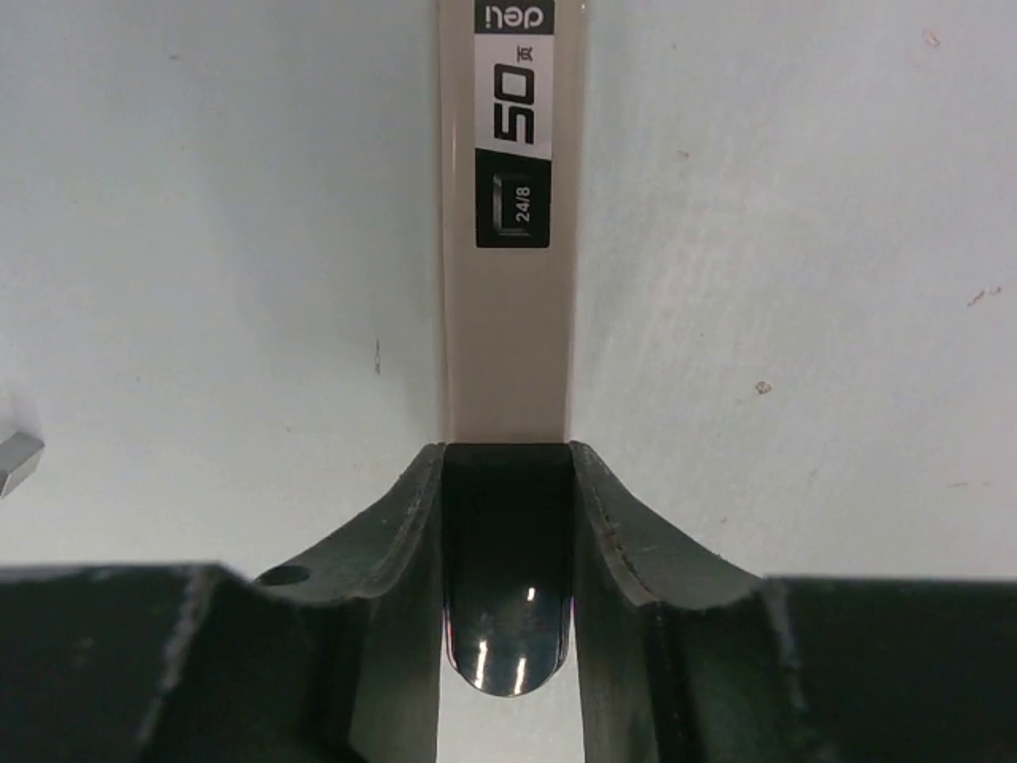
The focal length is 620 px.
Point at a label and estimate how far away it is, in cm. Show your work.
Position in the image: (514, 30)
Opposite edges: (475, 123), (552, 123)
Size in the image = 552 − 475 = 77 px
Real size ≈ 1.3 cm
Distance from the camera = focal length × real size ÷ size in the image = 620 × 1.3 ÷ 77 = 10.5 cm
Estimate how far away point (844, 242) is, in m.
0.149
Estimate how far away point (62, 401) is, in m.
0.173
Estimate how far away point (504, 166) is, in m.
0.108
